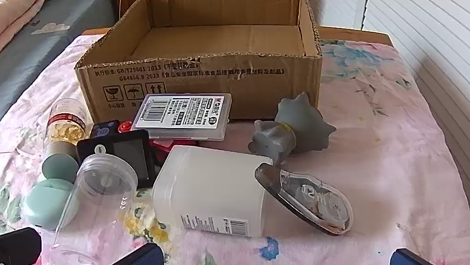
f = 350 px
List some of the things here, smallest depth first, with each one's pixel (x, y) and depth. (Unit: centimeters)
white plastic container: [201, 188]; 25.1 cm
mint green round case: [43, 207]; 25.4 cm
small glass jar: [68, 118]; 30.6 cm
white rectangular package: [197, 116]; 30.8 cm
gray spiky toy: [298, 126]; 31.1 cm

